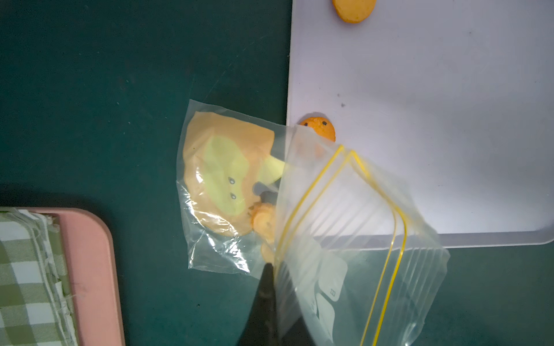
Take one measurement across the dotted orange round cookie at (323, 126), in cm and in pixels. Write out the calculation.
Actual span ≈ 3.2 cm
Edges: (306, 118), (335, 133)
Span in pixels = √((335 − 306)² + (133 − 118)²) = 33 px
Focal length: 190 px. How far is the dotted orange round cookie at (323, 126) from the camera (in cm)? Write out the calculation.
Depth = focal length × actual span ÷ span in pixels = 190 × 3.2 ÷ 33 = 18.4 cm
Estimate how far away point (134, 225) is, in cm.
20.6
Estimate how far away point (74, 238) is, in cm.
19.5
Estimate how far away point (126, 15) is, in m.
0.165
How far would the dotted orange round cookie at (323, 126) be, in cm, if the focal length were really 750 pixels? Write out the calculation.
Depth = focal length × actual span ÷ span in pixels = 750 × 3.2 ÷ 33 = 72.7 cm
